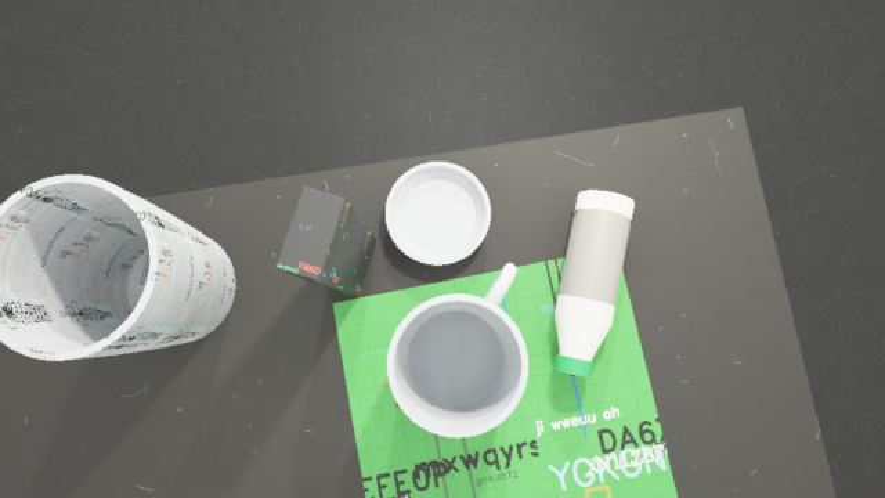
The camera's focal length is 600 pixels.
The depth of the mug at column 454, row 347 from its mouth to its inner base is 10.5 cm.
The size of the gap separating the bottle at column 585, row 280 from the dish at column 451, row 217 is 6.8 cm.
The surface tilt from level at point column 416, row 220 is 0°.
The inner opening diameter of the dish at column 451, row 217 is 8.2 cm.
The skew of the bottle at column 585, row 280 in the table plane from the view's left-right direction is 77°.
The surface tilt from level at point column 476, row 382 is 0°.
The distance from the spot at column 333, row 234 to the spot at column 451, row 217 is 17.9 cm.
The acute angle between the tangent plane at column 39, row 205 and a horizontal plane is 89°.
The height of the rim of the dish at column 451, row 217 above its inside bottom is 1.5 cm.
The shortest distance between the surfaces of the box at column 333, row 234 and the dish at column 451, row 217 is 1.3 cm.
